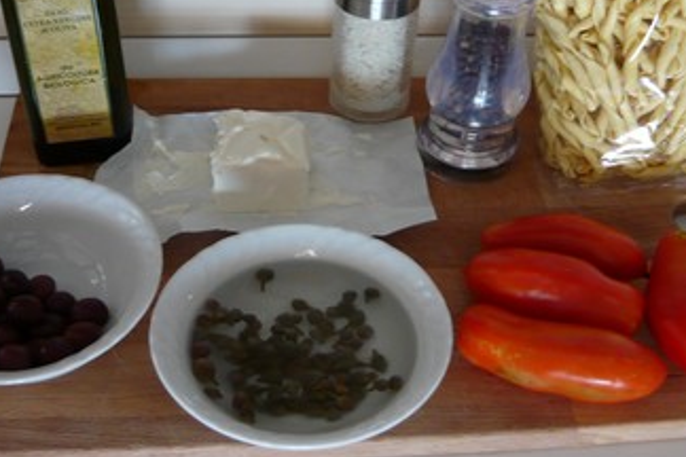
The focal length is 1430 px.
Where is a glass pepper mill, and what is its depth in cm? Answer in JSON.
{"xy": [483, 45], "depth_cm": 75.4}
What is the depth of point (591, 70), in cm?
74.8
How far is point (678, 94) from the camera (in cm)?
75.9
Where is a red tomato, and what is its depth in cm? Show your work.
Pixel: (557, 356)
Edge pixels: (458, 333), (663, 381)
Size in pixels = √((663 - 458)² + (381 - 333)²) = 211 px
True size ≈ 9.9 cm
Distance from the camera = focal length × true size / size in pixels = 1430 × 9.9 / 211 = 67.1 cm
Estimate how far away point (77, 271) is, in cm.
72.1
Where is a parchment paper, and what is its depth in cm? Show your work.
Pixel: (337, 176)
Edge pixels: (100, 172), (426, 185)
Size in pixels = √((426 - 100)² + (185 - 172)²) = 326 px
True size ≈ 17.6 cm
Distance from the camera = focal length × true size / size in pixels = 1430 × 17.6 / 326 = 77.2 cm
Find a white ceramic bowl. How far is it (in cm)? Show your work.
Pixel: (320, 286)
Edge pixels: (153, 316), (452, 333)
Size in pixels = √((452 - 153)² + (333 - 316)²) = 299 px
True size ≈ 14.6 cm
Distance from the camera = focal length × true size / size in pixels = 1430 × 14.6 / 299 = 69.8 cm
